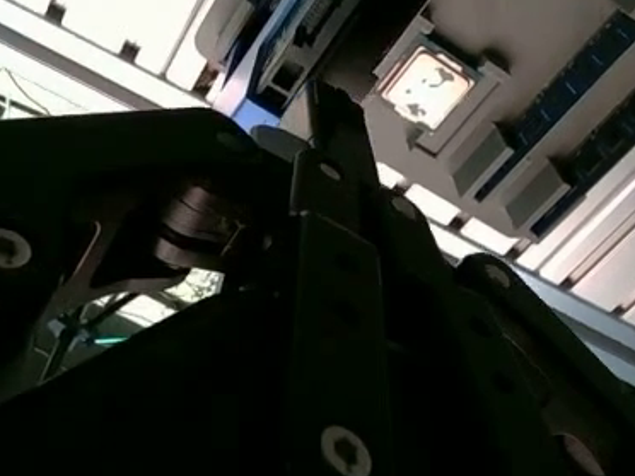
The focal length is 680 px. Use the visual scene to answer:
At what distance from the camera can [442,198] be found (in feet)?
1.201

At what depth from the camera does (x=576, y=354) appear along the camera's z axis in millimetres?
115

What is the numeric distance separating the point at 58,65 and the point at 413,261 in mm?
278

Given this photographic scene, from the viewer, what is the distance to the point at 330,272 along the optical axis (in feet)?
0.303

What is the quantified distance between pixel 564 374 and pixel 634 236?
0.311 m

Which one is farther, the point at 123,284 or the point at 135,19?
the point at 135,19

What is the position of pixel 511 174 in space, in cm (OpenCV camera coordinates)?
(9.2, -3.1, 32.8)

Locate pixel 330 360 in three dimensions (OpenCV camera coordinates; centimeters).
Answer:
(0.1, 1.4, 7.8)

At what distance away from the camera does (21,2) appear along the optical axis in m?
0.307

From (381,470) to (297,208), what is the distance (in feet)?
0.156

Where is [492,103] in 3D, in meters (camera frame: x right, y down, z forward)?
(0.083, -0.064, 0.323)

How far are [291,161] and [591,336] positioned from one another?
1.198ft

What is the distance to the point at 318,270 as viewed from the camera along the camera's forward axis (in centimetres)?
9.2

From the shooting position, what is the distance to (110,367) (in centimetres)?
7.2

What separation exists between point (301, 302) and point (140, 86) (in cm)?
27.9

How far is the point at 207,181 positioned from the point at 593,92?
0.273 meters

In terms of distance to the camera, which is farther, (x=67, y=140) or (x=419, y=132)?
(x=419, y=132)

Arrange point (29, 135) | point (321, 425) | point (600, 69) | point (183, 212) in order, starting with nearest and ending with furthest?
point (321, 425) < point (29, 135) < point (183, 212) < point (600, 69)

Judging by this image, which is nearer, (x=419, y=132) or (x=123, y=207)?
(x=123, y=207)

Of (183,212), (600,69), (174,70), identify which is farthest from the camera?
(174,70)

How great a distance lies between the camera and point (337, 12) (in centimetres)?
15.9

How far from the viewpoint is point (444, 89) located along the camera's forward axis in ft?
1.035

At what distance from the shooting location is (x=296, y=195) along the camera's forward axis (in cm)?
11.0
